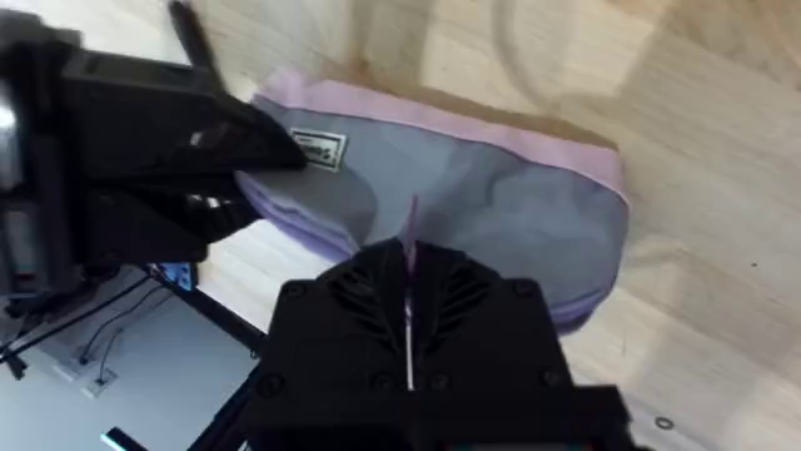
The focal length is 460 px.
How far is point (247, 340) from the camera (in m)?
2.606
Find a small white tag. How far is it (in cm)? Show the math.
Pixel: (321, 144)
Opposite edges: (313, 165), (319, 131)
Size in pixels = sqrt((319 - 313)^2 + (165 - 131)^2) = 35 px
Actual size ≈ 1.9 cm
Distance from the camera = focal length * actual size / size in pixels = 460 * 1.9 / 35 = 25.0 cm
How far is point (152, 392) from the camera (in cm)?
232.6
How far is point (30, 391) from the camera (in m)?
2.144
